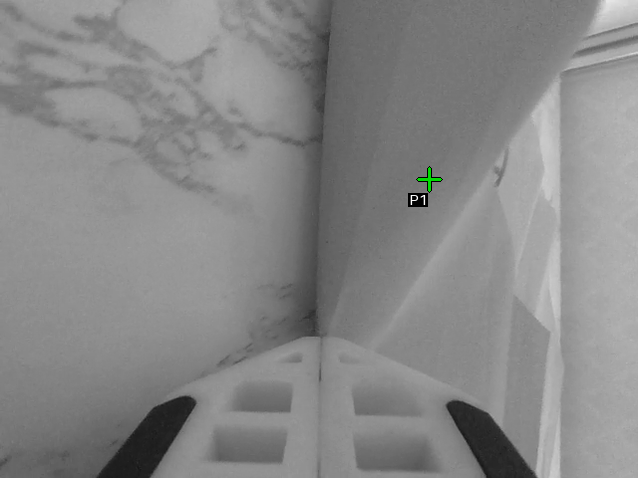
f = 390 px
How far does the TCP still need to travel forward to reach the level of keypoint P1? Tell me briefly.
About 0.032 meters, forward only.

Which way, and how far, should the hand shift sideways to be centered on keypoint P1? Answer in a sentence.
I'd say 0.029 meters right.

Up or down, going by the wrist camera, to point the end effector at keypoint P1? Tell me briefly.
Needs to go up.

